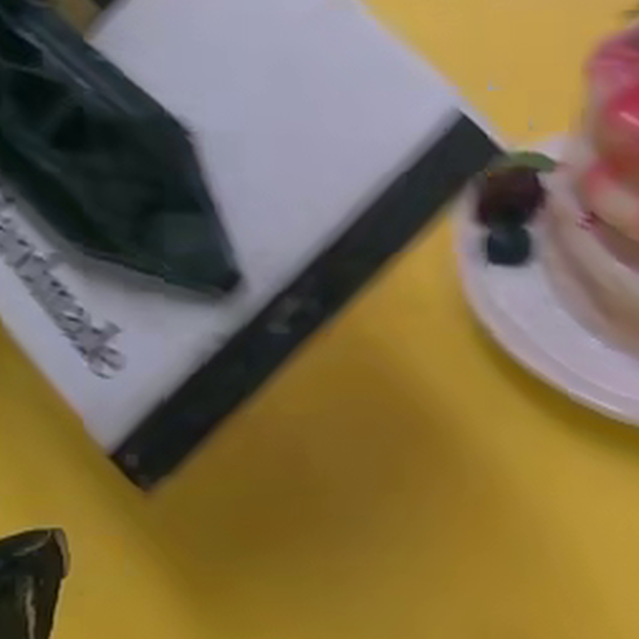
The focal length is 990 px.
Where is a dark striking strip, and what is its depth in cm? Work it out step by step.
Pixel: (215, 390)
Opposite edges: (128, 473), (483, 132)
Span in the image = √((483 − 128)² + (473 − 132)²) = 492 px
Actual span ≈ 8.1 cm
Depth = focal length × actual span / span in the image = 990 × 8.1 / 492 = 16.3 cm
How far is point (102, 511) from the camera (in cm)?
20.9
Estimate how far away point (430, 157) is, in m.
0.158
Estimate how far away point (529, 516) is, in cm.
22.0
